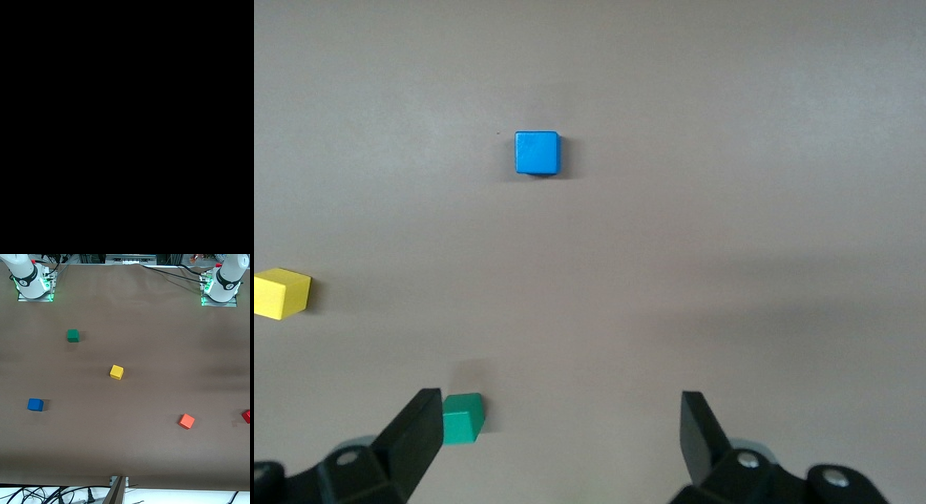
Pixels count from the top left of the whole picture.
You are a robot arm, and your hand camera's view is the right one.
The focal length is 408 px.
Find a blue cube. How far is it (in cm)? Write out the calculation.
Location: (536, 153)
Opposite edges: (514, 153), (560, 153)
Size in pixels = 560 - 514 = 46 px
Actual size: about 5.4 cm
Depth = focal length * actual size / size in pixels = 408 * 5.4 / 46 = 47.9 cm
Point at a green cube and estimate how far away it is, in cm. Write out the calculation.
Location: (462, 418)
Opposite edges: (463, 393), (463, 443)
Size in pixels = 443 - 393 = 50 px
Actual size: about 6.6 cm
Depth = focal length * actual size / size in pixels = 408 * 6.6 / 50 = 53.9 cm
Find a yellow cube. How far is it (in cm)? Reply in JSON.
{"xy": [281, 293], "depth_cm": 51.6}
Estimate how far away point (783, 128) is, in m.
0.520
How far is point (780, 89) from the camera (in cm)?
51.1
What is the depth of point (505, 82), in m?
0.515
